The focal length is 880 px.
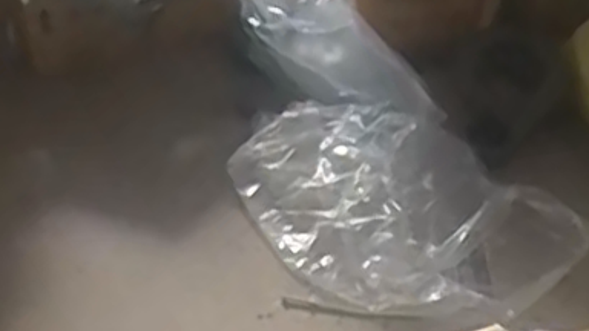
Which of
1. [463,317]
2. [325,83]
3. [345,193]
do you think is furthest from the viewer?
[325,83]

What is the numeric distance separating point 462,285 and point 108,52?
0.555 meters

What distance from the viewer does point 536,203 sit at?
105.2cm

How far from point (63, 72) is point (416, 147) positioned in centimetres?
48.5

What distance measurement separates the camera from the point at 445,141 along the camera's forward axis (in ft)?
3.665

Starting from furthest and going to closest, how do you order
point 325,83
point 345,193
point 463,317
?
point 325,83, point 345,193, point 463,317

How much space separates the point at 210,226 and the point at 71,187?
179 mm

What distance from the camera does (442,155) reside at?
1.118 meters

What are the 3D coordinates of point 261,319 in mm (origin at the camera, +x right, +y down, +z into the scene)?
(-36, 168, 952)

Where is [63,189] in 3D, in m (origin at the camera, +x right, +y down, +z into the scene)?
(-0.283, 0.029, 1.063)

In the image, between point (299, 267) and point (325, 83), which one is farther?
point (325, 83)

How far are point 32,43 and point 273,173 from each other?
1.331 ft

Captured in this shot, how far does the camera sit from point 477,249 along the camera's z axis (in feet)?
3.383

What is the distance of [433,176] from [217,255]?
29.4 cm

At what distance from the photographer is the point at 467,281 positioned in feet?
3.357

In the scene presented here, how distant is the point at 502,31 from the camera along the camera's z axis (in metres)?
1.235

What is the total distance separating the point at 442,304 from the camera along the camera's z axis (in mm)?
971

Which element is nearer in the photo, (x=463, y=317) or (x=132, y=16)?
(x=463, y=317)

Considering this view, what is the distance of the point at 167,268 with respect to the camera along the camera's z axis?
3.326 ft

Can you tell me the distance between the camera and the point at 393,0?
1188mm

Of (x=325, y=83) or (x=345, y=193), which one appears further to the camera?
(x=325, y=83)

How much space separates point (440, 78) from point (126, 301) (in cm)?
54.6

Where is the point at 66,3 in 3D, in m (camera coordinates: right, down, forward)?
(-0.318, -0.226, 1.212)
